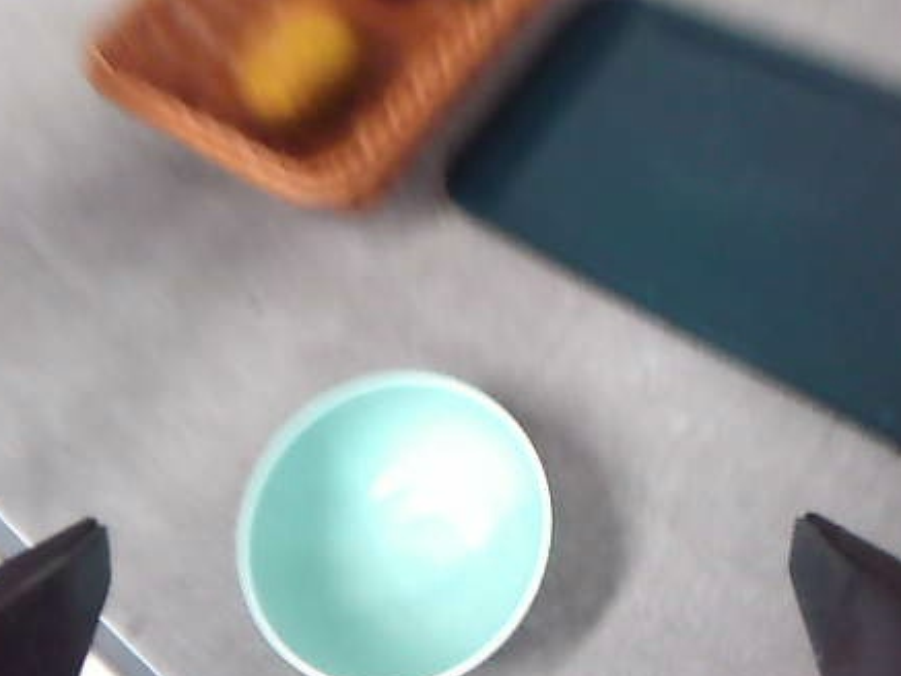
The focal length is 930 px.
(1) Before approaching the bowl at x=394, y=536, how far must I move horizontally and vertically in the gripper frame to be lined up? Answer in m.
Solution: left: 0.024 metres, down: 0.155 metres
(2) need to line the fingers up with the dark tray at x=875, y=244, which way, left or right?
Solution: right
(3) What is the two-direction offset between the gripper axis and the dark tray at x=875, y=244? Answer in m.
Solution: right: 0.188 metres, down: 0.045 metres
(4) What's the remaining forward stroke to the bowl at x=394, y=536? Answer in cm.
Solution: 23.1 centimetres
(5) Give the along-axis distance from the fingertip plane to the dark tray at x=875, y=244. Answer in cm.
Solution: 29.4 centimetres
